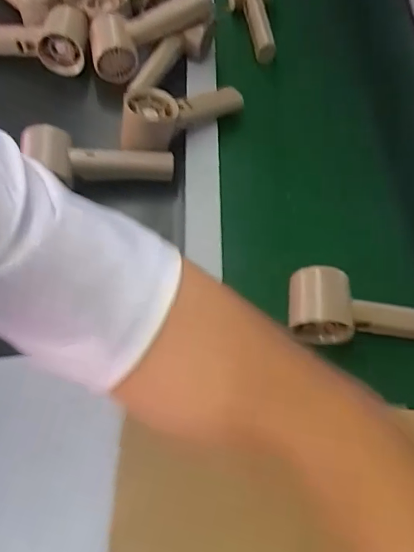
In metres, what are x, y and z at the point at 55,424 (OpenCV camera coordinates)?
(-0.125, 0.123, 0.383)

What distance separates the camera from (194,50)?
61.0 cm

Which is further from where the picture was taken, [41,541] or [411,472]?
[41,541]

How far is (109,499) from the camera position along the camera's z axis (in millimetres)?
365

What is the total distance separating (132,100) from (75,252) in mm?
358

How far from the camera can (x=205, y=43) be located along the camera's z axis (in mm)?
606

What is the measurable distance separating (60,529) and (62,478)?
0.117ft

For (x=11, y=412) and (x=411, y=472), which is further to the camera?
(x=11, y=412)

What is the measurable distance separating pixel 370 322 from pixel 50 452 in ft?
0.990

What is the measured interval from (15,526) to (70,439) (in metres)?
0.072

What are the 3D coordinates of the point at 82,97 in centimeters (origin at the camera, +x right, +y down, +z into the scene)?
(-16.6, -23.8, 62.2)

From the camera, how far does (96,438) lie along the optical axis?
37.8cm

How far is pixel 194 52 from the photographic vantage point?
2.008 ft

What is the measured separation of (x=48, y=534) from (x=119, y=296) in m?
0.262

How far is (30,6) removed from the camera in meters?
0.590

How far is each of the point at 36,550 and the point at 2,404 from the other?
11.4 cm

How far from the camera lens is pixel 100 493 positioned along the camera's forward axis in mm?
367

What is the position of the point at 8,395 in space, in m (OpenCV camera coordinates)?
(-0.166, 0.100, 0.388)

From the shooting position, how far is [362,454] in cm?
21.0

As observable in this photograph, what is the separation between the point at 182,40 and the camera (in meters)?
0.593

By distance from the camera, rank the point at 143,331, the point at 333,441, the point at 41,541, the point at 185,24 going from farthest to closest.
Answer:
1. the point at 185,24
2. the point at 41,541
3. the point at 333,441
4. the point at 143,331

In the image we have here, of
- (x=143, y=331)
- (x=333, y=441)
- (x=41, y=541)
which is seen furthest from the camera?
(x=41, y=541)

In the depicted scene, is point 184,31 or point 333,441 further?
point 184,31
